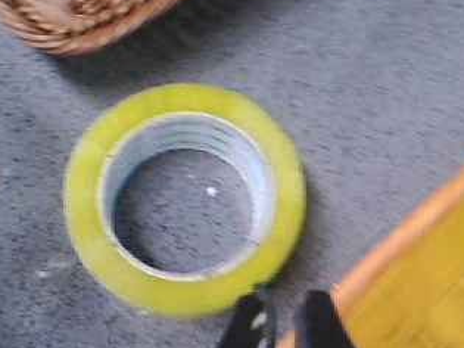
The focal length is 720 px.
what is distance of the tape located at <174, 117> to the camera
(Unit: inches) 13.7 inches
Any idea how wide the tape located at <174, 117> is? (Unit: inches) 4.4 inches
